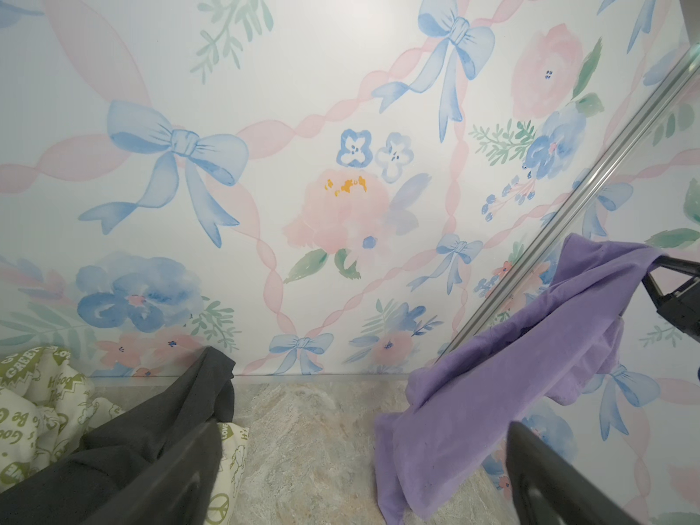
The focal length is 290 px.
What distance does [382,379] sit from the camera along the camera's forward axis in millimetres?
783

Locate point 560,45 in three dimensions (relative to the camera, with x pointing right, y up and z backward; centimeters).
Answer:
(35.5, 34.1, -48.6)

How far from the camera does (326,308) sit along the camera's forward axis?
0.607m

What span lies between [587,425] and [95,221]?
951 mm

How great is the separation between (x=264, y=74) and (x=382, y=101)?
0.165 meters

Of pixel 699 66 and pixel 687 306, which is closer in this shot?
pixel 687 306

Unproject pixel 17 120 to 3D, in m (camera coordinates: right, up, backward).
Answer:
(-0.322, 0.130, -0.300)

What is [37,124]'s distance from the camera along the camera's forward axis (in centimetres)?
30.8

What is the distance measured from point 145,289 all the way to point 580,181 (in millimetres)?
927

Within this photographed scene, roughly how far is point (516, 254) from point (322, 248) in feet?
1.815

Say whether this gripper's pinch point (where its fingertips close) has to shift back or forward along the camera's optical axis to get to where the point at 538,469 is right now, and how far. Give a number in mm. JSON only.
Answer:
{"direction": "back", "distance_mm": 21}

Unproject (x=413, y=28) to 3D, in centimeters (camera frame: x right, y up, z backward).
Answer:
(8.5, 29.1, -39.3)

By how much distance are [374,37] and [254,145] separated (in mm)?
202

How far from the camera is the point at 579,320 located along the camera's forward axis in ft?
1.009

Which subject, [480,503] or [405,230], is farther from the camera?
[480,503]

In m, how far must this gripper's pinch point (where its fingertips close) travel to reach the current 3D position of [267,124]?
0.382

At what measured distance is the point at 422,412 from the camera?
0.386 m

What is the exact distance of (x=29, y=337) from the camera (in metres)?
0.410

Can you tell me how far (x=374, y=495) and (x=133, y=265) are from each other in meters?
0.532

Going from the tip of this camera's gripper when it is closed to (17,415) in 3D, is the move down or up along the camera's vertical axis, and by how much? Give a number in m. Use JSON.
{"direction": "down", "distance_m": 0.094}

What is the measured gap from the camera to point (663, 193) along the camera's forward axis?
59.5 centimetres

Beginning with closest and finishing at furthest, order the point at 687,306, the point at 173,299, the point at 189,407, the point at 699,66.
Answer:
1. the point at 687,306
2. the point at 189,407
3. the point at 173,299
4. the point at 699,66

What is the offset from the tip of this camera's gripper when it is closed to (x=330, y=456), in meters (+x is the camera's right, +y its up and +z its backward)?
(-0.039, -0.286, -0.451)

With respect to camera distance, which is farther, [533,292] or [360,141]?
[533,292]

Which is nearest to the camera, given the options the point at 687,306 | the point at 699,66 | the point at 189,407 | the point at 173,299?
the point at 687,306

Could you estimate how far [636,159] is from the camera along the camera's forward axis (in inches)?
25.20

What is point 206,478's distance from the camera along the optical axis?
3.40 inches
